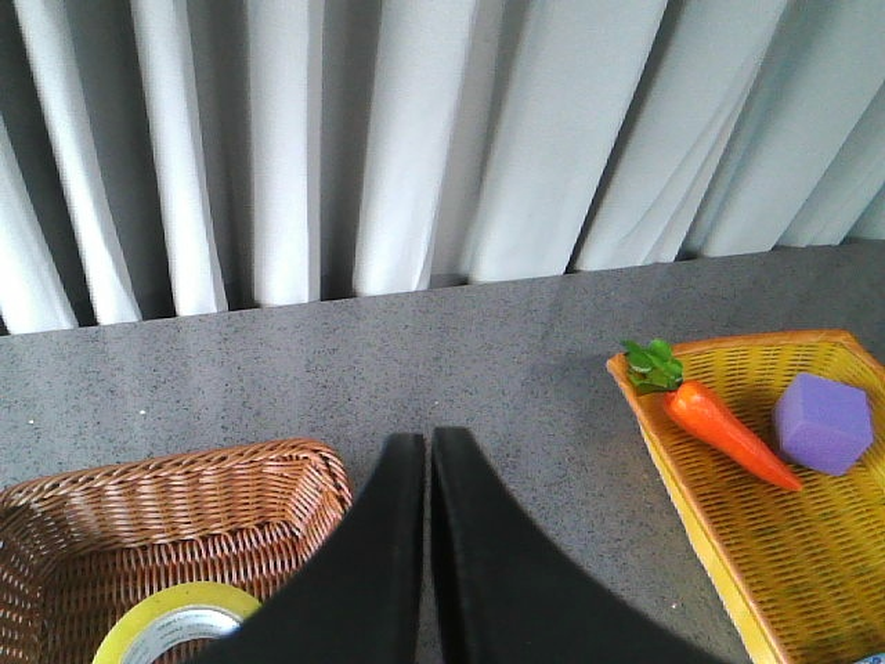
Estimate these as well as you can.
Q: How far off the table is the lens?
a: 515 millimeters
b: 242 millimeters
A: a: 515 millimeters
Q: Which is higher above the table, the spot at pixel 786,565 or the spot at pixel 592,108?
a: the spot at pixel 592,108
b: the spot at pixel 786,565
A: a: the spot at pixel 592,108
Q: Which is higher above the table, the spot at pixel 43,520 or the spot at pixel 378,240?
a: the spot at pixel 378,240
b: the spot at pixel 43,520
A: a: the spot at pixel 378,240
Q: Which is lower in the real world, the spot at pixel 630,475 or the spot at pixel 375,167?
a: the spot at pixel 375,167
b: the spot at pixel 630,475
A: b: the spot at pixel 630,475
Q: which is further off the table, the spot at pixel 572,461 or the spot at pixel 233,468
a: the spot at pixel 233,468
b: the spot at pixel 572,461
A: a: the spot at pixel 233,468
